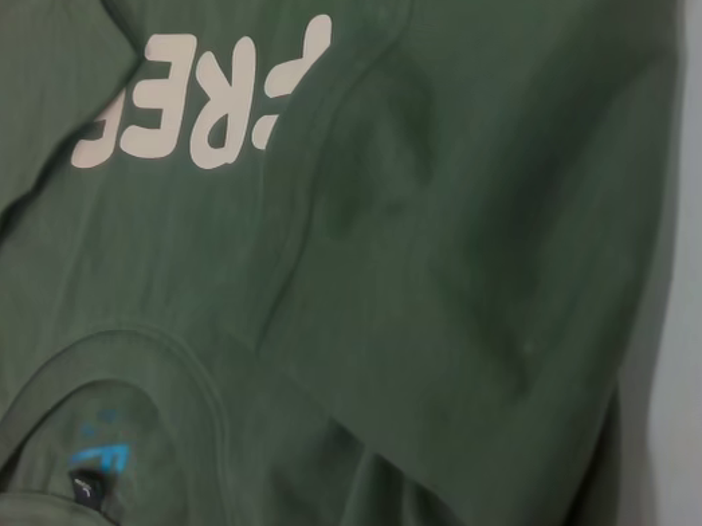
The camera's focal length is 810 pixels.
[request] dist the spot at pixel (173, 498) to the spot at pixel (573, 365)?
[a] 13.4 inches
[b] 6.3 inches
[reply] b
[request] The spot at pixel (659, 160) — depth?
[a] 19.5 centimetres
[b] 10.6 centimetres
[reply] a
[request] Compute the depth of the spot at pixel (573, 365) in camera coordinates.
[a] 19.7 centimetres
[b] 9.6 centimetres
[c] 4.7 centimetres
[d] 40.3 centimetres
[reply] a
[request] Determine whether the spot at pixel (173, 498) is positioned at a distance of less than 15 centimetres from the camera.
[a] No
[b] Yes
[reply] a
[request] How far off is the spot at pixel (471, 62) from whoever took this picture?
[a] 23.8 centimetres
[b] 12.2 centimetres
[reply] a
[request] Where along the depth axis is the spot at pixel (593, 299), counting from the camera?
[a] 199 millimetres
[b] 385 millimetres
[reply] a
